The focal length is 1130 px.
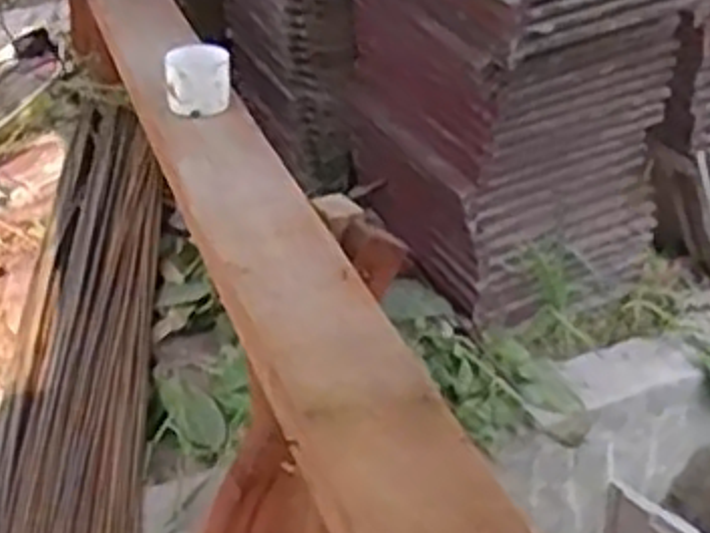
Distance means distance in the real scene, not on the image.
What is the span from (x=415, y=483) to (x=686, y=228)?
1094mm

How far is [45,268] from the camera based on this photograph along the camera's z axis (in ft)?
6.273

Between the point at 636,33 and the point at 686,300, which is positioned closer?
the point at 636,33

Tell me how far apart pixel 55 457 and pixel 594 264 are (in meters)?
0.854

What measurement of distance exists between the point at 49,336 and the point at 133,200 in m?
0.412

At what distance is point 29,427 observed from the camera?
150.4 centimetres

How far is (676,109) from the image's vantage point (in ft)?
5.601

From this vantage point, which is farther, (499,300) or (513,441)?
(499,300)

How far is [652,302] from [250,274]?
34.32 inches

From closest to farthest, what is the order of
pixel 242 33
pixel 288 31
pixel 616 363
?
pixel 616 363 < pixel 288 31 < pixel 242 33

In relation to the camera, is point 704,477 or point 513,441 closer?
point 513,441

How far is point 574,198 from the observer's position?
1.714 meters

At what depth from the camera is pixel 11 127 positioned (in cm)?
238.8

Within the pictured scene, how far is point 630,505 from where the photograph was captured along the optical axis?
1.632 meters

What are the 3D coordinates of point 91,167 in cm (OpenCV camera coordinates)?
(-51.6, -19.2, 218.0)

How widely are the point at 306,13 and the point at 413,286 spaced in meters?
0.523

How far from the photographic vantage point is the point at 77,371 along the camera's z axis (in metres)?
1.619

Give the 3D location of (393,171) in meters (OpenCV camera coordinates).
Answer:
(0.063, -0.160, 1.904)

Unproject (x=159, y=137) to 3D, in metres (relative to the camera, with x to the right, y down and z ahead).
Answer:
(-0.245, -0.161, 1.398)

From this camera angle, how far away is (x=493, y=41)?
1.464m

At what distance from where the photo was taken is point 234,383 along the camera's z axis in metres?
1.656

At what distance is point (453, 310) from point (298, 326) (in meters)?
0.688

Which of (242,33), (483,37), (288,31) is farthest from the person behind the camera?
(242,33)
